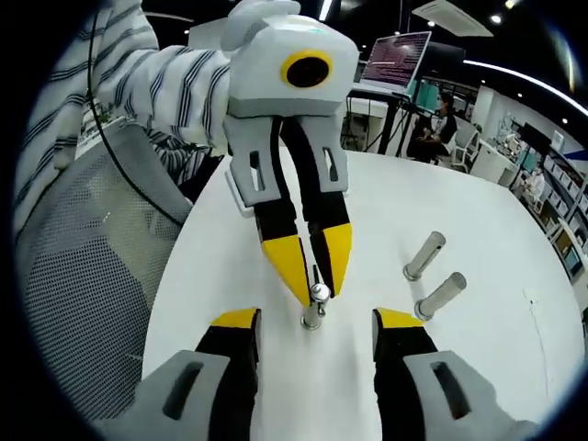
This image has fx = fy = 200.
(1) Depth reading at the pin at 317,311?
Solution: 128 millimetres
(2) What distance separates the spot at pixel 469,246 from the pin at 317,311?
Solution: 298 millimetres
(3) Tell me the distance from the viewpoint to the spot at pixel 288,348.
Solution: 142 millimetres
